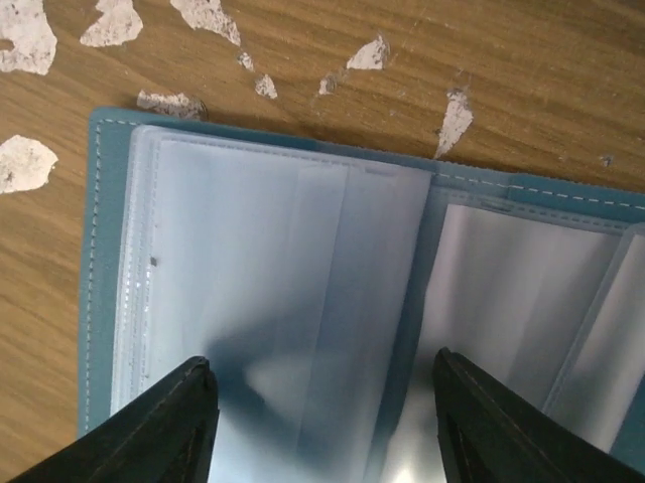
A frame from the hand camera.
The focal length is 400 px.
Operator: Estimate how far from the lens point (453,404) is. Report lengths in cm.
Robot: I'd estimate 9cm.
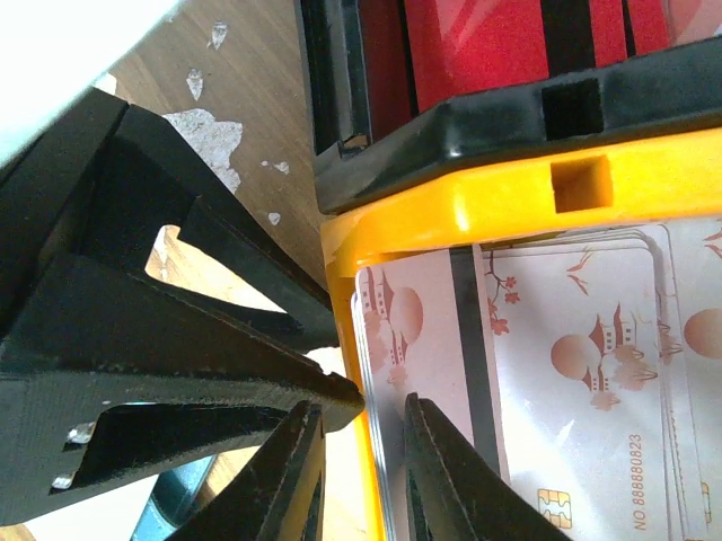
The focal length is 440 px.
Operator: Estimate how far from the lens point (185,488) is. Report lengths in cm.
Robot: I'd estimate 17cm.
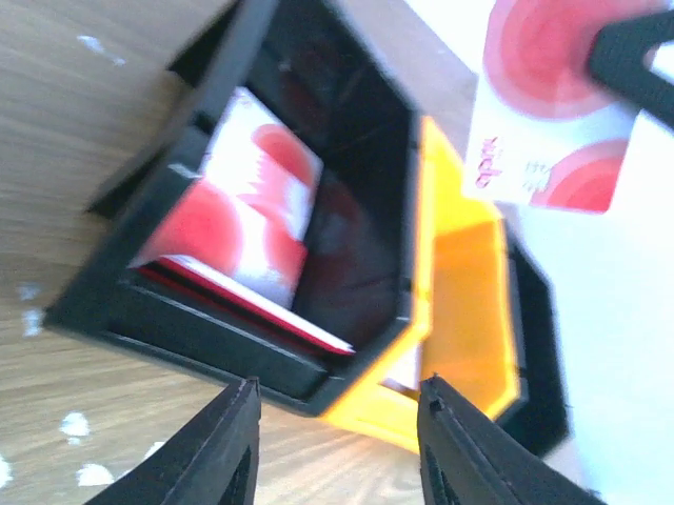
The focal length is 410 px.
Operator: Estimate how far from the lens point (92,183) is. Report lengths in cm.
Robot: I'd estimate 17cm.
